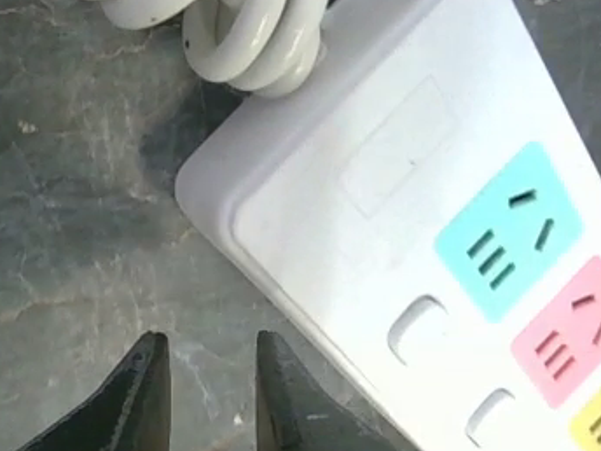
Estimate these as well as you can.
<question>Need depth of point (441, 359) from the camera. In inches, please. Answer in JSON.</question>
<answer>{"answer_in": 7.2}</answer>
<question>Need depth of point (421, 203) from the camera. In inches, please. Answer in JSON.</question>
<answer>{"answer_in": 6.5}</answer>
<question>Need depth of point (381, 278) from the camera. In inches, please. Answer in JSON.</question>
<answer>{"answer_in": 6.6}</answer>
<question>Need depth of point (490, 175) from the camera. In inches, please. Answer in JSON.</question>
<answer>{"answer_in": 6.8}</answer>
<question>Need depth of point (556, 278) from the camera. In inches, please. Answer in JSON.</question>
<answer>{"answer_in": 7.7}</answer>
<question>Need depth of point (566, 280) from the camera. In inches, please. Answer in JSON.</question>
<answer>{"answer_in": 7.7}</answer>
